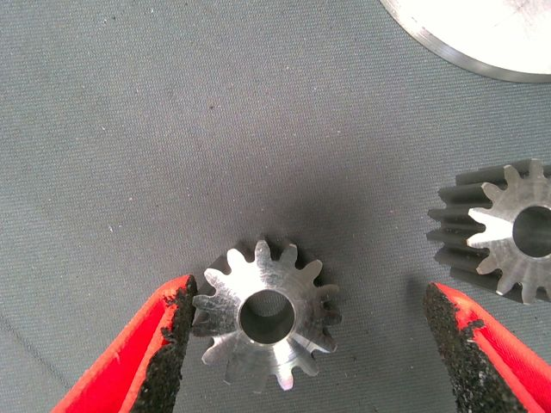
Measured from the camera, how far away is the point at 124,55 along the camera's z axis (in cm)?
11.4

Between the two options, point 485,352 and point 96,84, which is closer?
point 485,352

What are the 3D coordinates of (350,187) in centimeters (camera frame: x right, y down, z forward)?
(2.4, -0.8, 11.7)

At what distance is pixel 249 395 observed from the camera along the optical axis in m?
0.113

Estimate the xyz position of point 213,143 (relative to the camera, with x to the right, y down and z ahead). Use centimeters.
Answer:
(-2.3, -2.3, 11.5)

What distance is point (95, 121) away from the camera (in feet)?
0.373

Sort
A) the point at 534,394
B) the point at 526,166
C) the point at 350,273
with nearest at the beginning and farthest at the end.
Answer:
1. the point at 534,394
2. the point at 526,166
3. the point at 350,273

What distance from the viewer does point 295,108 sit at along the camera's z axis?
11.7cm

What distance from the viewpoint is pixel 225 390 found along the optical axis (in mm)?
113

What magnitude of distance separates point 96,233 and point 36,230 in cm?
2.0

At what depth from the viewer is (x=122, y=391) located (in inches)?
2.49

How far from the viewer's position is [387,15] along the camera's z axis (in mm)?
118

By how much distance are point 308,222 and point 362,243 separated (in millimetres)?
20

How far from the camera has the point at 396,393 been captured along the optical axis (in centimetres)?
11.7

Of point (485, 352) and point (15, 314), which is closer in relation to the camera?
point (485, 352)

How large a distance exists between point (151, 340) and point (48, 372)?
0.232ft

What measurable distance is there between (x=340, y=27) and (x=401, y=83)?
0.029 m
